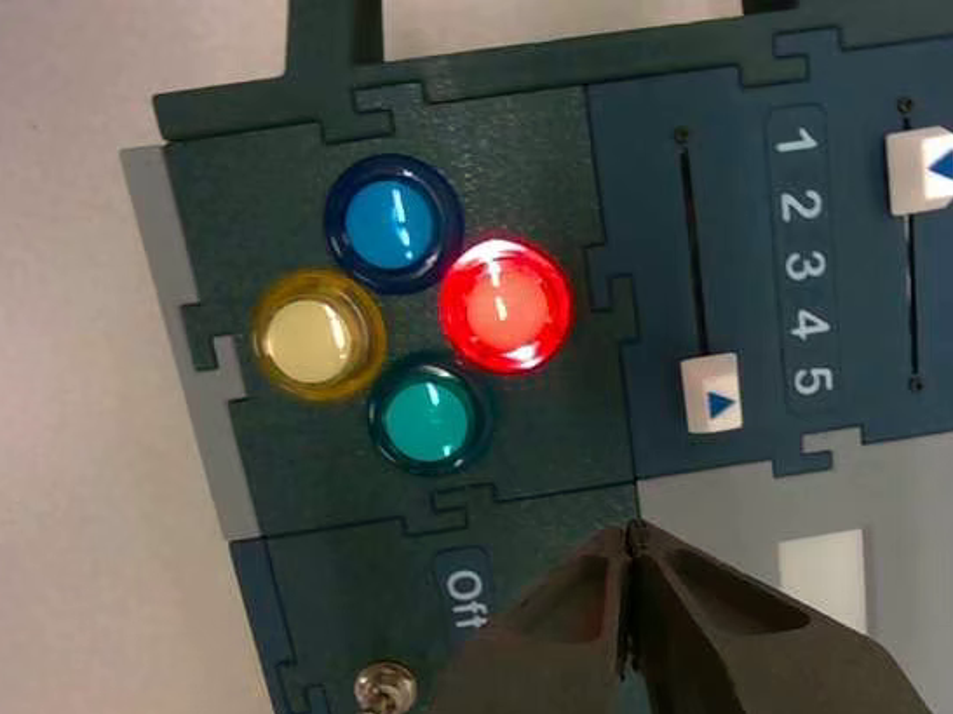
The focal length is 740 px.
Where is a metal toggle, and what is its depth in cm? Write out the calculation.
Pixel: (382, 695)
Edge pixels: (356, 697), (417, 697)
Size in the image = 417 - 356 = 61 px
Actual size: about 1.7 cm
Depth = focal length * actual size / size in the image = 740 * 1.7 / 61 = 20.6 cm
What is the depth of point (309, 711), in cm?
21.1
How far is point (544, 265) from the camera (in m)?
0.183
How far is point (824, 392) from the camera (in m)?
0.199
